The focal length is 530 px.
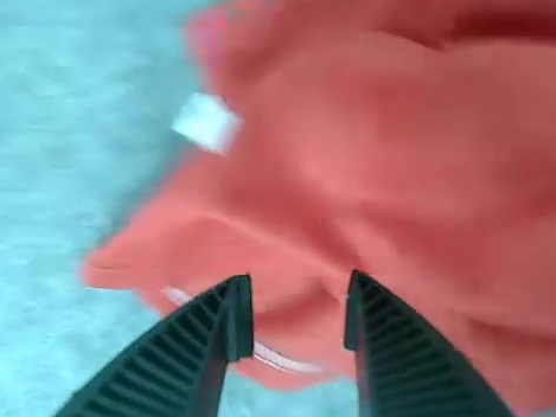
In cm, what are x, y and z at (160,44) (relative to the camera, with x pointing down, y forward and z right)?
(-6.3, 20.6, -4.5)

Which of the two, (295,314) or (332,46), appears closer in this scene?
(332,46)

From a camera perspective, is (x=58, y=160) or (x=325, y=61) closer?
(x=325, y=61)

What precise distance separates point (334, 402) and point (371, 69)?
138 mm

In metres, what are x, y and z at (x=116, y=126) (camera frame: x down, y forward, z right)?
(-0.033, 0.213, -0.064)

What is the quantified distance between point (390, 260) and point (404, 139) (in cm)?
4.6

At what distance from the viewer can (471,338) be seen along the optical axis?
0.691 ft

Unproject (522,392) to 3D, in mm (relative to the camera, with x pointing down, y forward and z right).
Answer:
(74, 216, 98)

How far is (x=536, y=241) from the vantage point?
0.197 meters

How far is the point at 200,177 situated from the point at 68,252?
7.1cm

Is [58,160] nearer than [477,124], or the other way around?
[477,124]

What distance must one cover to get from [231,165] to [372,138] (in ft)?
0.177

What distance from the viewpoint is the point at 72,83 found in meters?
0.212

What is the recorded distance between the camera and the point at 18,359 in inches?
9.46

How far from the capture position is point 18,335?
0.781 feet

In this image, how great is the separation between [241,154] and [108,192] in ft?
0.193

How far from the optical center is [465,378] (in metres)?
0.093

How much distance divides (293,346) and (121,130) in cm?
11.3

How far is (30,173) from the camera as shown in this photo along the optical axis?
0.222 m

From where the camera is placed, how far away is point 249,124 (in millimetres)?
204

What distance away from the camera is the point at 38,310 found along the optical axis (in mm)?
235
